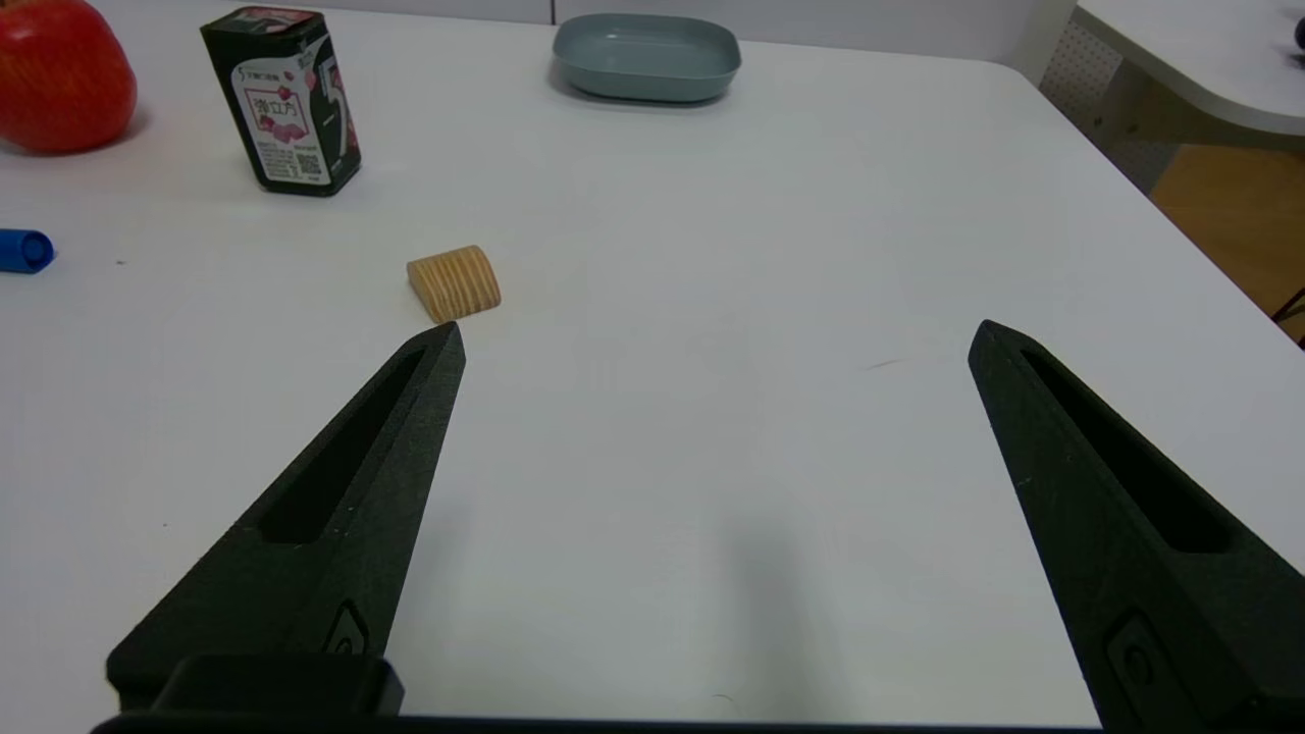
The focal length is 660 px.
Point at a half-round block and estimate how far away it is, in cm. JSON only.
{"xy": [454, 283], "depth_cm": 27.8}
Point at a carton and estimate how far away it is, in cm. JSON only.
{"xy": [286, 98], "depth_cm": 30.9}
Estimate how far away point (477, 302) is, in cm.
28.3
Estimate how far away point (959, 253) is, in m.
0.347
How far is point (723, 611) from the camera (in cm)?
19.5
